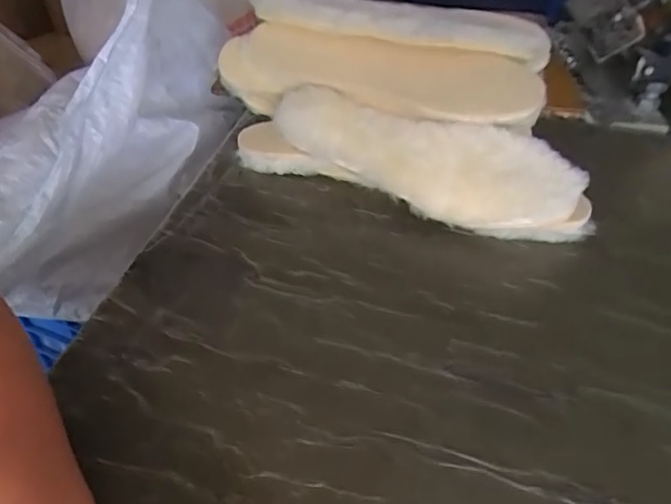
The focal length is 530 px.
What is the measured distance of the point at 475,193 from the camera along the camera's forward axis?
469 mm

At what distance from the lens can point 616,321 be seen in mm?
436

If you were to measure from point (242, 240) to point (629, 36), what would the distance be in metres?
0.580

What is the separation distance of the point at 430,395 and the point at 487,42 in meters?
0.325

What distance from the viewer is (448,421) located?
35.9cm

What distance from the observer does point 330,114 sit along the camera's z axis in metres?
0.507

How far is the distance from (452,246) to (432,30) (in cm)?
20.1

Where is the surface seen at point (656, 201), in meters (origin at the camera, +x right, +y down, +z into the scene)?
(0.332, -0.052, 0.552)

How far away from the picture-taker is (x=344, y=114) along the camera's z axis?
1.665 ft

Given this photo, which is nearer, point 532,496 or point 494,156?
point 532,496

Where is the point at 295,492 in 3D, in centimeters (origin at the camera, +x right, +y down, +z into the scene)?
(-2.4, 14.4, 32.1)

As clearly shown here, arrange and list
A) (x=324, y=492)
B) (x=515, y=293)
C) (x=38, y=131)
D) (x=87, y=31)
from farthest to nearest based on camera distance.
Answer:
1. (x=87, y=31)
2. (x=38, y=131)
3. (x=515, y=293)
4. (x=324, y=492)

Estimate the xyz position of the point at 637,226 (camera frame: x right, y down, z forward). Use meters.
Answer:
(0.294, -0.025, 0.521)

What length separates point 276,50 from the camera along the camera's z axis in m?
0.530

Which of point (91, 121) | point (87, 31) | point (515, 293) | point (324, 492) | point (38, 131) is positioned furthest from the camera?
point (87, 31)

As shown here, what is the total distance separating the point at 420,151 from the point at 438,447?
25.5 cm

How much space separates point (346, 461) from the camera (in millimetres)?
337

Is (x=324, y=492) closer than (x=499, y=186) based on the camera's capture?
Yes

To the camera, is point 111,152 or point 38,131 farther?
point 38,131

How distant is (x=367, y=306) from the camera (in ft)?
1.405

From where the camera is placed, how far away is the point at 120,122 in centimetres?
54.6

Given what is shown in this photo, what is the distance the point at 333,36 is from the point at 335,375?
0.315 meters

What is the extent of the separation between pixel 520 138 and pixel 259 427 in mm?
337
